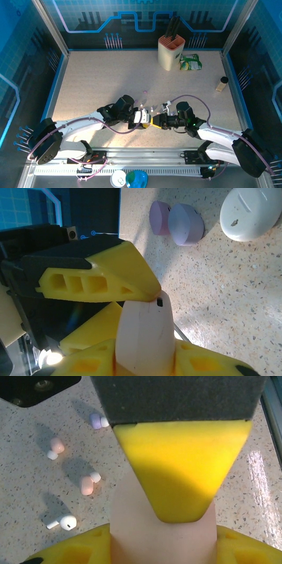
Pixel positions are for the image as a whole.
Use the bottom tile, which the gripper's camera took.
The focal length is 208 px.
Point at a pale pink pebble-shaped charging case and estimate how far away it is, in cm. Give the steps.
Position in the image: (135, 542)
Edge pixels: (110, 530), (216, 530)
Size in the image = 216 - 110 = 106 px
Physical size ~ 3.8 cm
Depth = focal length * physical size / size in the image = 208 * 3.8 / 106 = 7.5 cm
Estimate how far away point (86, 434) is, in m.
0.255
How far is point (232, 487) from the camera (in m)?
0.200
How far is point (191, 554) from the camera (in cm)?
7.1
